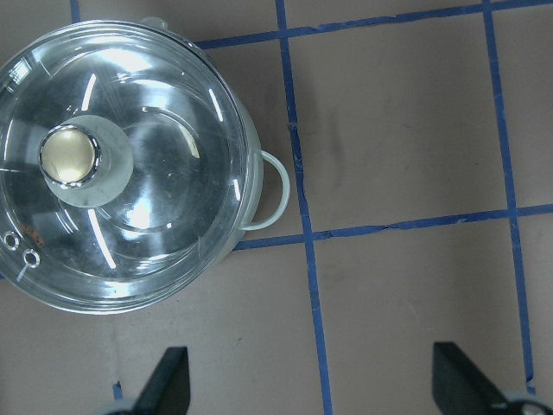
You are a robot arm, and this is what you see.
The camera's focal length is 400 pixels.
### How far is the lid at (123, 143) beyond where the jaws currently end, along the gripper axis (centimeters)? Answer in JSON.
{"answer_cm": 15.4}

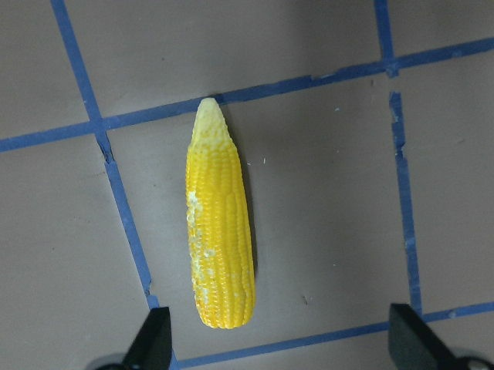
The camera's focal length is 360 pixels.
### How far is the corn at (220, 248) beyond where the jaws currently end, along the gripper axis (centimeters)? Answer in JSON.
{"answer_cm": 10.8}

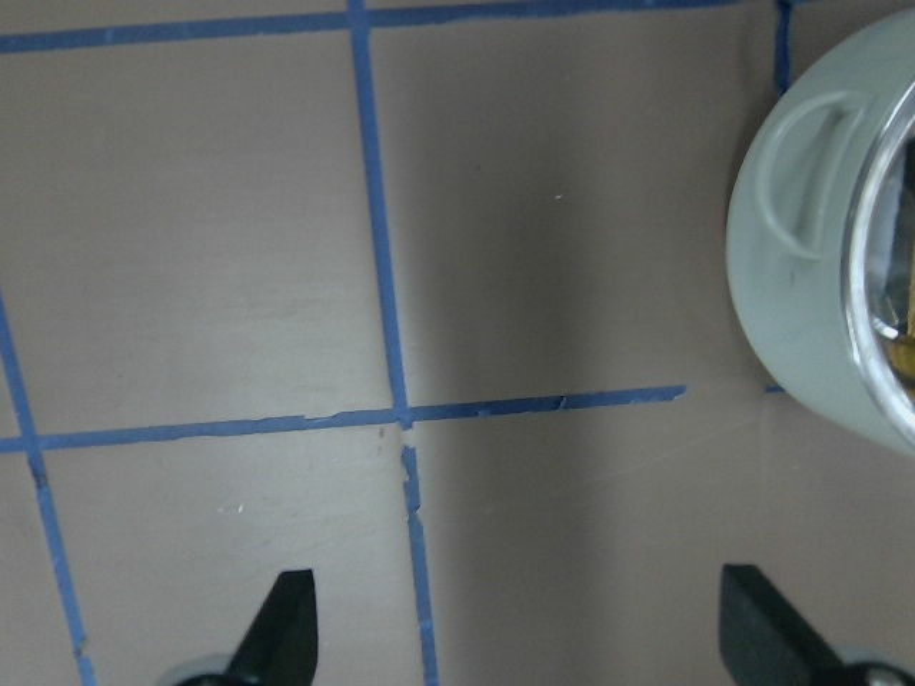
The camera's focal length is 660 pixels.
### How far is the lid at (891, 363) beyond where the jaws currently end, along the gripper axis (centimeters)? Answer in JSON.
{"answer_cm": 14.5}

